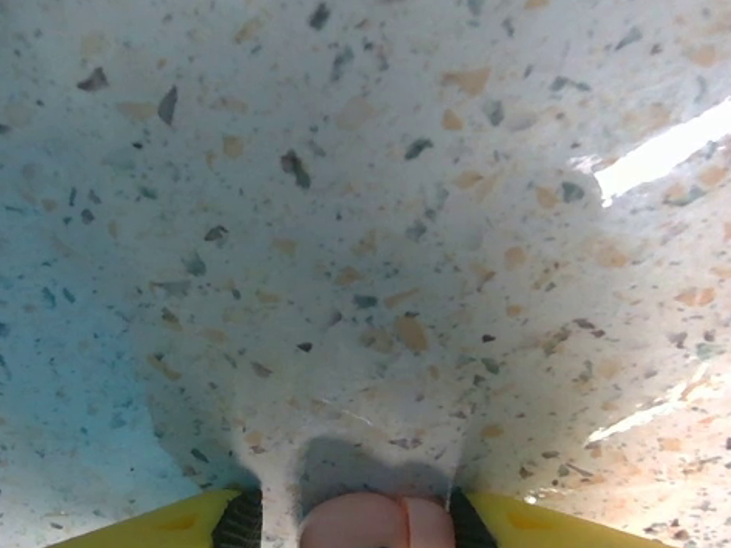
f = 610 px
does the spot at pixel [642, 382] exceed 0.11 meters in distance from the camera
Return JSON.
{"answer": false}
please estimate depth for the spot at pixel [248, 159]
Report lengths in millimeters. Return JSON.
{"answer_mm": 63}
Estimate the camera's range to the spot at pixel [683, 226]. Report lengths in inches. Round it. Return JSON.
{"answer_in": 3}
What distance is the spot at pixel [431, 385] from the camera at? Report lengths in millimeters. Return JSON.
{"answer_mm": 78}
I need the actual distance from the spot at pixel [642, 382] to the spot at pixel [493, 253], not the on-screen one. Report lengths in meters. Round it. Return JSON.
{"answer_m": 0.03}
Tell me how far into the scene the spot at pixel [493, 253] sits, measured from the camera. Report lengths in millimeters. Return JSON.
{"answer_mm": 69}
